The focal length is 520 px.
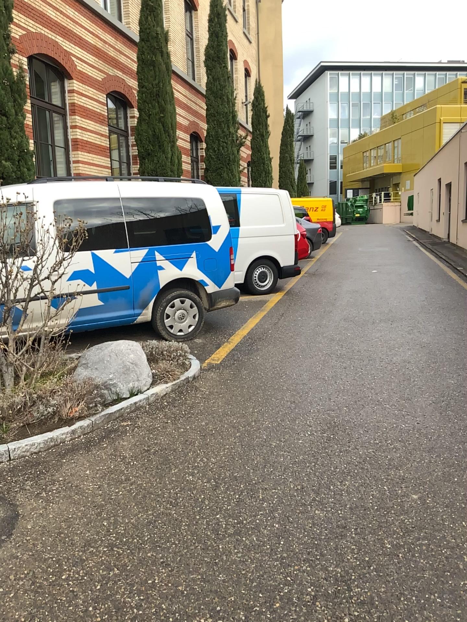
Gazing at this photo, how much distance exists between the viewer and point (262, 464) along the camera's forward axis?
3.13 meters

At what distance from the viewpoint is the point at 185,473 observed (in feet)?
9.94

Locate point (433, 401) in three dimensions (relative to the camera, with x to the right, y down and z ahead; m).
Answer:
(1.55, 0.75, 4.00)

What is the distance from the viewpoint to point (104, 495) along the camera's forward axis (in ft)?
9.23

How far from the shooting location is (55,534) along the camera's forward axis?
2.48 metres

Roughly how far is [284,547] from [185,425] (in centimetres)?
148

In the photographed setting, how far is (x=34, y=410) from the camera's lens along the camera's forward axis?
3.53 metres

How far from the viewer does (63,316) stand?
13.4 feet

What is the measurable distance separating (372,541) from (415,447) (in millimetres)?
1055

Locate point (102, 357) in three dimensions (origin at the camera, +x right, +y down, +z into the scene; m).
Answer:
(-1.04, 0.42, 4.13)

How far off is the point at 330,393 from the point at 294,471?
1274 millimetres

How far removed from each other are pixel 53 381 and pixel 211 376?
1434 mm

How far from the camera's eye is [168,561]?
2.28 m

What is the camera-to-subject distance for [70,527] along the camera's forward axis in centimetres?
254

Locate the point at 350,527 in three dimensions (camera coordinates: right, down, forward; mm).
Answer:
(570, 1081, 2506)

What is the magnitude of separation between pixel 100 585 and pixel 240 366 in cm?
289

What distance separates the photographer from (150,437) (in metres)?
3.53

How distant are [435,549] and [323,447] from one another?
1.05m
